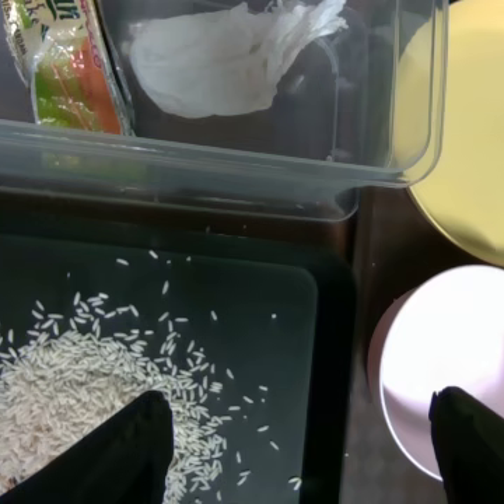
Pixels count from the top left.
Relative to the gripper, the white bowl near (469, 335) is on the right.
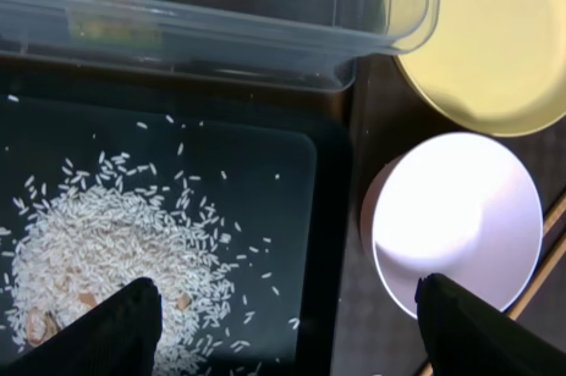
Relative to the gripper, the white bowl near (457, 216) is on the right.
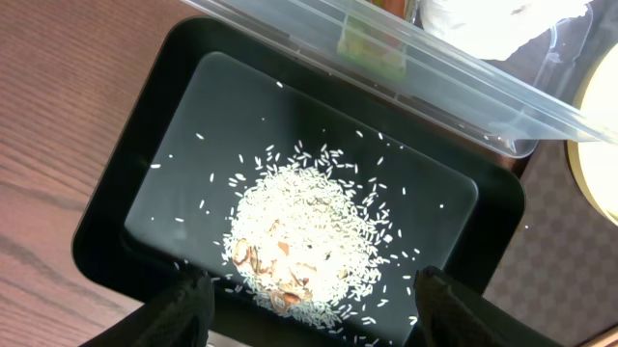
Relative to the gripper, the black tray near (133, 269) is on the left.
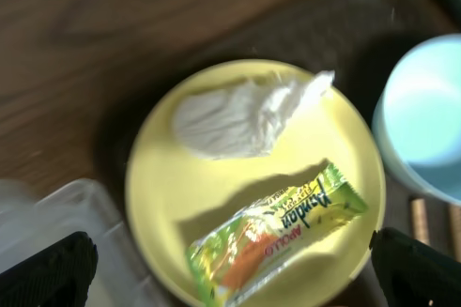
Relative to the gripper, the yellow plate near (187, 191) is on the left.
